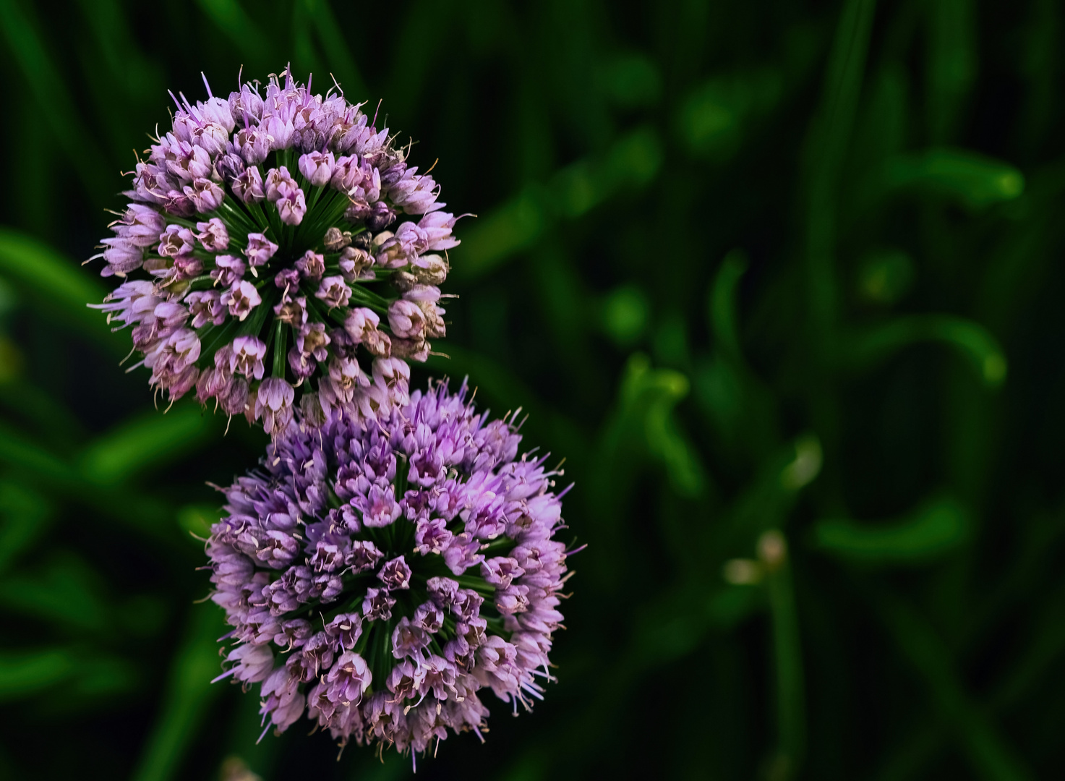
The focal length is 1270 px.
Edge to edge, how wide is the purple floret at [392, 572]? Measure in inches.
1.9 in
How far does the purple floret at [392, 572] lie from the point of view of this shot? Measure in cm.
15.5 cm
